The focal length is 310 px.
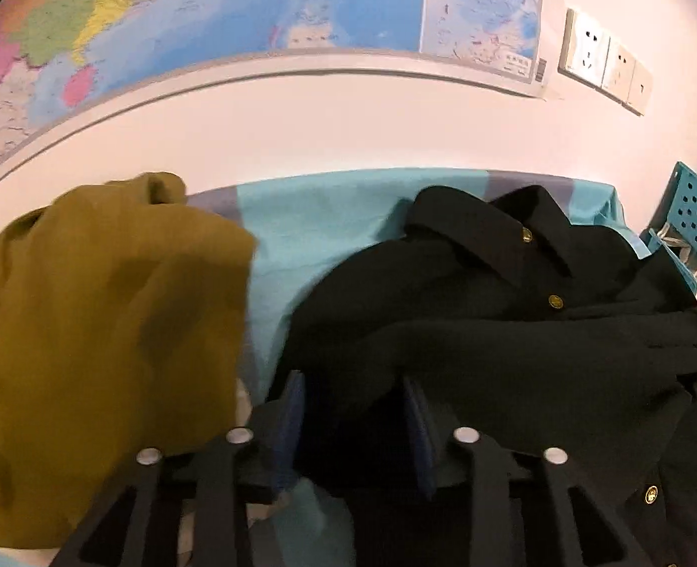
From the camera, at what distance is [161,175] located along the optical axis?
207mm

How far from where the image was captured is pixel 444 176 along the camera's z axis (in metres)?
0.28

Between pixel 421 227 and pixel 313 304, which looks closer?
pixel 313 304

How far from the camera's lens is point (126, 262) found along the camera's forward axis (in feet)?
0.33

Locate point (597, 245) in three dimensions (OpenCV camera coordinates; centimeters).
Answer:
(27.1, -4.7, 25.4)

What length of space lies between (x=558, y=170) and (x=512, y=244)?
0.22 meters

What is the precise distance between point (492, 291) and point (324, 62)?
211mm

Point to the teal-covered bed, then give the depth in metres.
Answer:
[328,217], 0.272 metres

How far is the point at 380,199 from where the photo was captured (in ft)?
0.91

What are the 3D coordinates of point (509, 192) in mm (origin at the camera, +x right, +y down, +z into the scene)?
(184, -107, 310)

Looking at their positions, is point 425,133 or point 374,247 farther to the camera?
point 425,133

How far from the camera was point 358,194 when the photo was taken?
0.882 feet

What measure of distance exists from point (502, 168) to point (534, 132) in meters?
0.06

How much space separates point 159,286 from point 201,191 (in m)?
0.17

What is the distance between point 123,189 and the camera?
0.13 m

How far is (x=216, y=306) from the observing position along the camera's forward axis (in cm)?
11.7

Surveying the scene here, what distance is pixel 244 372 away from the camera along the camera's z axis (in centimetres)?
17.4
